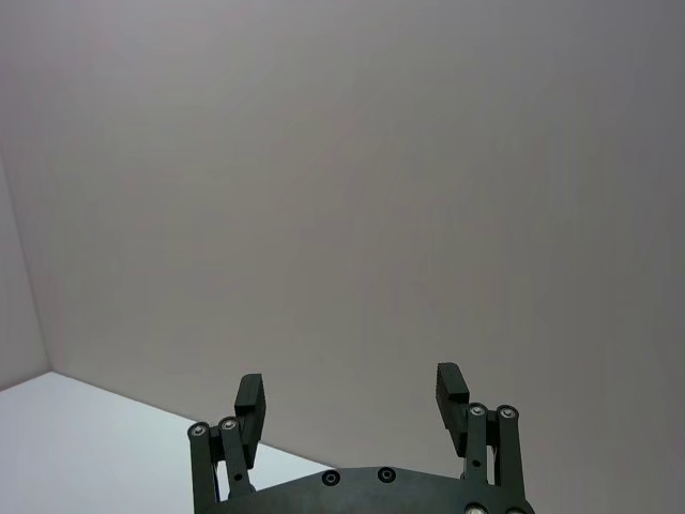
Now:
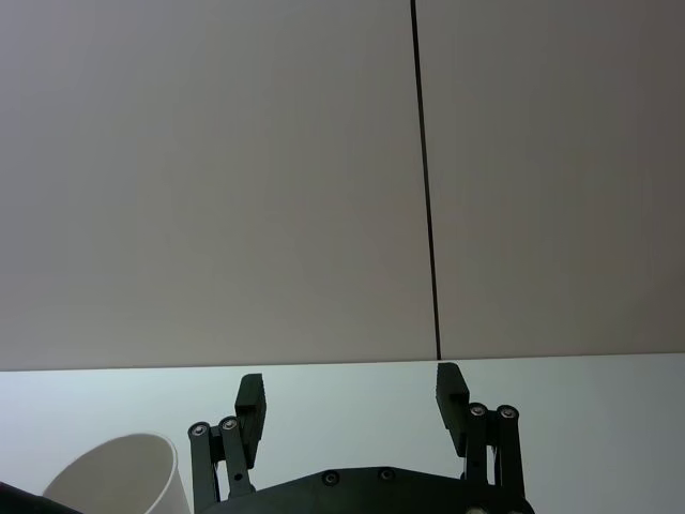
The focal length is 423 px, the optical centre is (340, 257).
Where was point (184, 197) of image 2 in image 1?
[414, 275]
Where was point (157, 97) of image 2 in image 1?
[415, 156]
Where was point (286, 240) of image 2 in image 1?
[540, 357]
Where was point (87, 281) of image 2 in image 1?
[275, 344]
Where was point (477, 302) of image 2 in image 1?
out of view
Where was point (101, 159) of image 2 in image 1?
[329, 216]
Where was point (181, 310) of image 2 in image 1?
[370, 406]
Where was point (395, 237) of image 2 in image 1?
out of view
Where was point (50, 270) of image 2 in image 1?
[243, 324]
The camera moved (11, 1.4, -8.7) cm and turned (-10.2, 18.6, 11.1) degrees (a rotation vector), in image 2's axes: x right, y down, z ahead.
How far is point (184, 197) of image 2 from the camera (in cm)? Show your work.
In image 1: (414, 275)
Lens distortion: small
Without the rotation = (414, 275) rotated by (10.2, -18.6, -11.1) degrees = (271, 198)
Parallax in x = 271 - 184 = 87 px
Pixels from centre = 271 - 340 = -69 px
Depth = (focal length · move right - pixels from centre · move ahead) / parallax = (423 · 11 - (-69) · (-8.7)) / 87 = (4653 - 600.3) / 87 = 4052.7 / 87 = 46.6 cm
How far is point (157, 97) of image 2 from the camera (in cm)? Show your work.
In image 1: (415, 156)
Lens distortion: small
Without the rotation = (415, 156) rotated by (10.2, -18.6, -11.1) degrees = (247, 71)
Parallax in x = 247 - 157 = 90 px
Pixels from centre = 247 - 340 = -93 px
Depth = (focal length · move right - pixels from centre · move ahead) / parallax = (423 · 11 - (-93) · (-8.7)) / 90 = (4653 - 809.1) / 90 = 3843.9 / 90 = 42.7 cm
